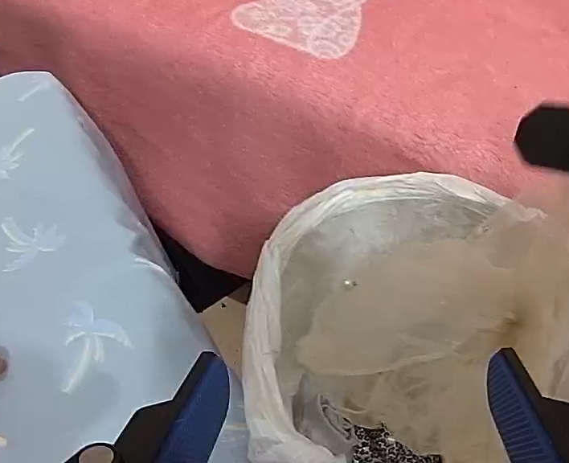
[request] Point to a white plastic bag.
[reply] (269, 348)
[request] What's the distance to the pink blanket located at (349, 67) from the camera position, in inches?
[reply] 13.8
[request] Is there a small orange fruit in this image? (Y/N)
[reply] N.
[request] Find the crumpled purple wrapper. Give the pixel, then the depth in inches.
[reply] No crumpled purple wrapper in this image.
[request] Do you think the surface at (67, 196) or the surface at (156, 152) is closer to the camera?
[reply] surface at (67, 196)
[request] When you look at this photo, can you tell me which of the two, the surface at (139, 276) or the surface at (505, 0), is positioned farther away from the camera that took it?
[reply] surface at (505, 0)
